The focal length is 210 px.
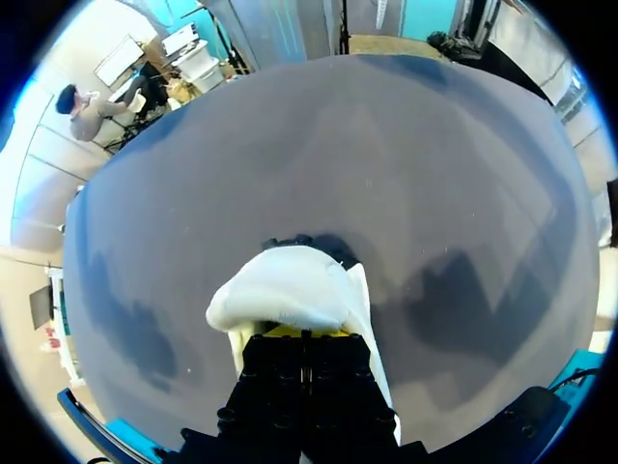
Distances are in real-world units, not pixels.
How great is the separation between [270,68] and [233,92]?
0.071 m

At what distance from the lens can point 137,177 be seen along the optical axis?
23.8 centimetres

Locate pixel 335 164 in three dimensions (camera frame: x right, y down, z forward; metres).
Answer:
(0.027, -0.069, 0.187)

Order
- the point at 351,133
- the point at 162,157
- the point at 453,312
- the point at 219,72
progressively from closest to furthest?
the point at 453,312
the point at 351,133
the point at 162,157
the point at 219,72

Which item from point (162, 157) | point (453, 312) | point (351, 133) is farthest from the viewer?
point (162, 157)

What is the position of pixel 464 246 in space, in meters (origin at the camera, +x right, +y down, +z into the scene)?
(0.152, 0.009, 0.154)

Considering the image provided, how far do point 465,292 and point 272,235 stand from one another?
0.194 m

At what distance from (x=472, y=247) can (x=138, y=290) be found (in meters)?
0.402

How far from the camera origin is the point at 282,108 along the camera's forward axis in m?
0.210

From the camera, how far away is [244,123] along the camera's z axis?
0.215 metres

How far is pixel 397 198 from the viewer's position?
173mm

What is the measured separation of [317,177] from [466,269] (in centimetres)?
17.2

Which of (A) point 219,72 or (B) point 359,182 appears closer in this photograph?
(B) point 359,182

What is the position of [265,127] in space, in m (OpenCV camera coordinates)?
(-0.049, -0.126, 0.209)

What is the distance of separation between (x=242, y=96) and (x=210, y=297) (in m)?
0.261

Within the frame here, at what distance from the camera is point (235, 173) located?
0.203m

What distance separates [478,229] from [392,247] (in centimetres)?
10.3

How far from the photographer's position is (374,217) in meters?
0.173

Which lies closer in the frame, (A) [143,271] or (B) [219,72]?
(A) [143,271]

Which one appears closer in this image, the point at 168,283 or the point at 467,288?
the point at 467,288

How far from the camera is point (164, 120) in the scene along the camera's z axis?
252mm

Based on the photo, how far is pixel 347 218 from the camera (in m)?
0.176

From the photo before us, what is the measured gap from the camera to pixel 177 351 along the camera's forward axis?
0.587 feet
